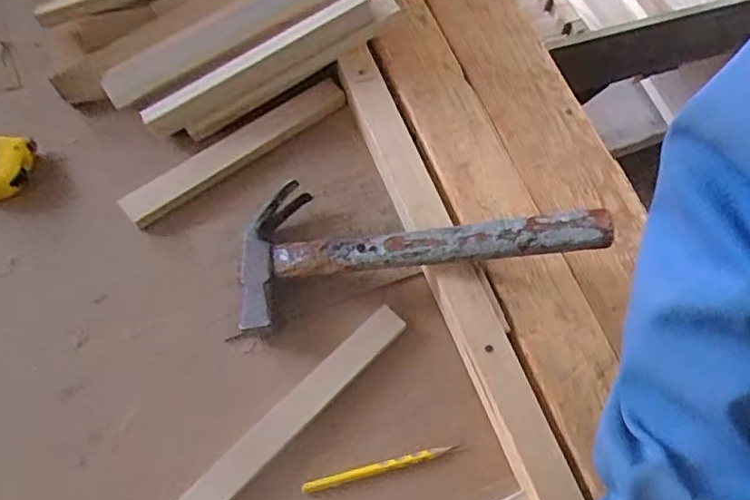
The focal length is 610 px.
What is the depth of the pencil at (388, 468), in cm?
46.3
